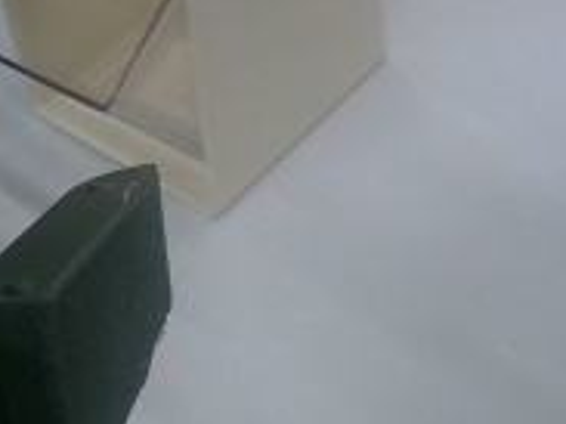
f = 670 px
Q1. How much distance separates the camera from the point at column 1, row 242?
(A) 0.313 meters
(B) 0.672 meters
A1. (A)

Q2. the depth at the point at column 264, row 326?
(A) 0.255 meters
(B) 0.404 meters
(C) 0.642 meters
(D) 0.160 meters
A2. (A)

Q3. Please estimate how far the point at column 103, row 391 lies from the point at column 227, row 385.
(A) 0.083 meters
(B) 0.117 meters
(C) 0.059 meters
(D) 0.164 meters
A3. (D)

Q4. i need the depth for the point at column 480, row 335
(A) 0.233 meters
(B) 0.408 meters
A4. (A)

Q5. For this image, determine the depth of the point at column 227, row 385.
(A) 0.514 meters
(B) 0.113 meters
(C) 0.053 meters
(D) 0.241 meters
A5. (D)

